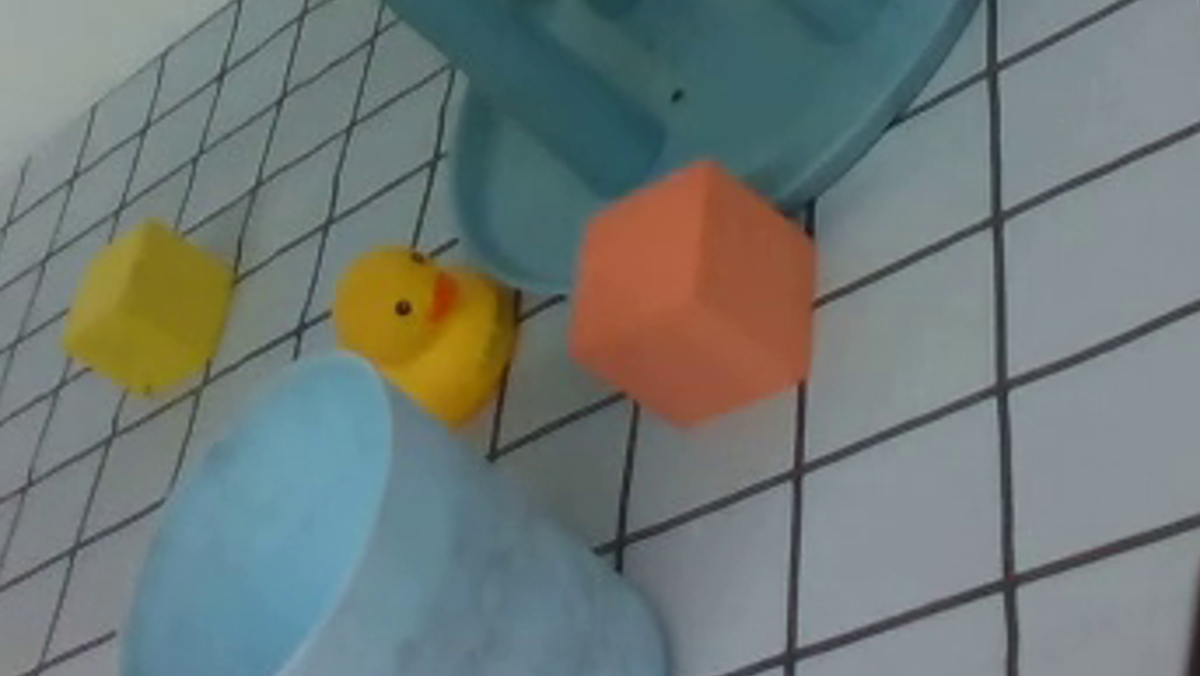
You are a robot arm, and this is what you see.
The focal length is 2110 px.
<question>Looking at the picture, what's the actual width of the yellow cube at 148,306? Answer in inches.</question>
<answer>approximately 1.7 in</answer>
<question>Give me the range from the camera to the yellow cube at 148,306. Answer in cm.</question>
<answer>approximately 57.8 cm</answer>
